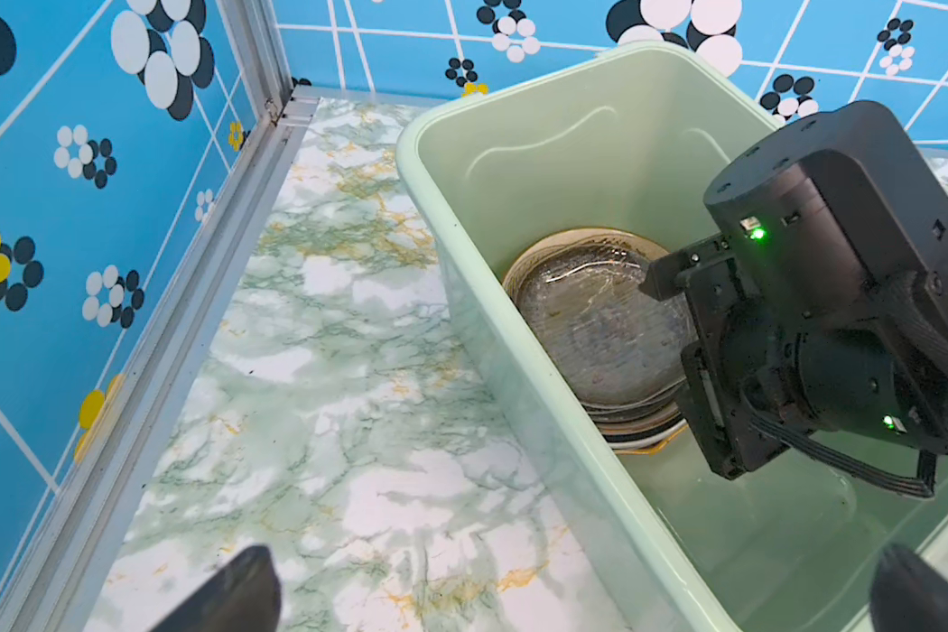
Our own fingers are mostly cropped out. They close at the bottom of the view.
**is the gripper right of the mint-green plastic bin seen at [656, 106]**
nope

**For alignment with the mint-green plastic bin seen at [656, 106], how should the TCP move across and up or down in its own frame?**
0.079m to the right, 0.051m down

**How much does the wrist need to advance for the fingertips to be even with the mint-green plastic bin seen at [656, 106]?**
around 0.433m

